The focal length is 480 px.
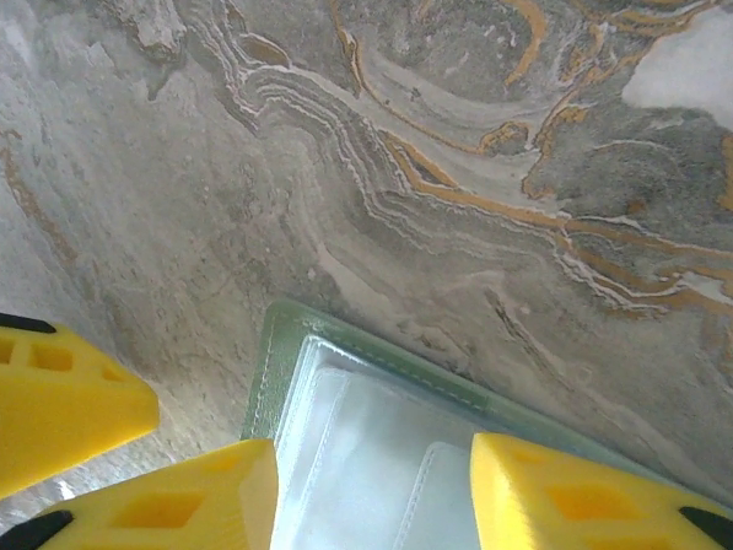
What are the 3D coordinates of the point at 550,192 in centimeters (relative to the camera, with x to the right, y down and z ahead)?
(3.6, -1.6, 9.5)

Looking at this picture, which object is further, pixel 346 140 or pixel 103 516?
pixel 346 140

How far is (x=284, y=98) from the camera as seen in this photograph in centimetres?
12.0

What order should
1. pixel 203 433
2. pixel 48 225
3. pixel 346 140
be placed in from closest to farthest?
pixel 346 140 → pixel 203 433 → pixel 48 225

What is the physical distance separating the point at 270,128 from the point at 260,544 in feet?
0.31

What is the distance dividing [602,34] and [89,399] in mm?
145

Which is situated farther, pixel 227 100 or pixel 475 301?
pixel 227 100

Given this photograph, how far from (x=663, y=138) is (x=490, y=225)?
1.36 inches

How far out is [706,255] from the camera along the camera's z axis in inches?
3.32

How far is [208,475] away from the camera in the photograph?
75 millimetres

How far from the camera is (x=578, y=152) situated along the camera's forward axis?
91 mm

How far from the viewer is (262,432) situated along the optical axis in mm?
141

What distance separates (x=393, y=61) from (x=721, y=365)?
0.09m

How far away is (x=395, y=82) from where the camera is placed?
0.347 ft

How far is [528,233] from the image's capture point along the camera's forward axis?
0.321ft

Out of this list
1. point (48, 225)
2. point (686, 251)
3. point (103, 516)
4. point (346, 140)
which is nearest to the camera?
point (103, 516)

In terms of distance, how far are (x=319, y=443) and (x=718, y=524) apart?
0.305 feet

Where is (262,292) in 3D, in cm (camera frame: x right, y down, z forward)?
(-2.9, 0.5, 13.2)

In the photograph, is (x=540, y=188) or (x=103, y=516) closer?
(x=103, y=516)

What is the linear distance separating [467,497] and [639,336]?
54 millimetres

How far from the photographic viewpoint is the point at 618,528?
0.193 feet

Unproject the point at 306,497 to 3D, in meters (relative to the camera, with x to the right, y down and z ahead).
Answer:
(-0.017, 0.064, 0.137)

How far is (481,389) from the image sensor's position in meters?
0.11
